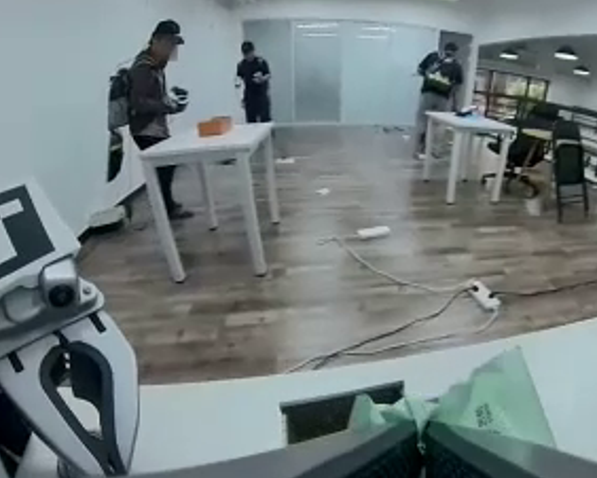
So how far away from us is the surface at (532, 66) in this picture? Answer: About 455 cm.
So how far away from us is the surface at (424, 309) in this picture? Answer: About 154 cm.
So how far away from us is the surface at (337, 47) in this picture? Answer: About 573 cm.
